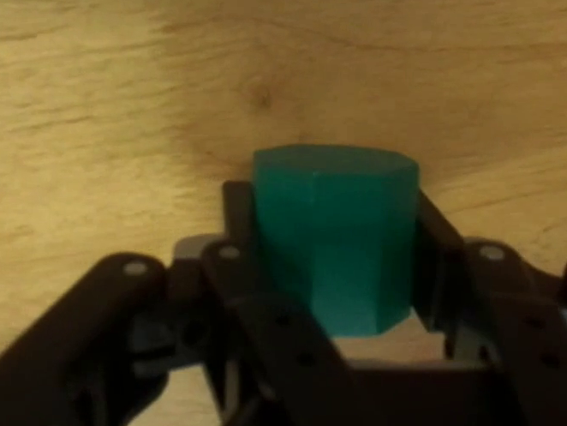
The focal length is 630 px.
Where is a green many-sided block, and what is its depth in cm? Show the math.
Pixel: (340, 250)
Edge pixels: (260, 241), (414, 241)
Apparent size = 414 - 260 = 154 px
Actual size ≈ 3.4 cm
Distance = focal length * actual size / apparent size = 630 * 3.4 / 154 = 13.9 cm
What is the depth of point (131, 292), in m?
0.111
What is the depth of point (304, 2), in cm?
16.3
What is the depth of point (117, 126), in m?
0.168
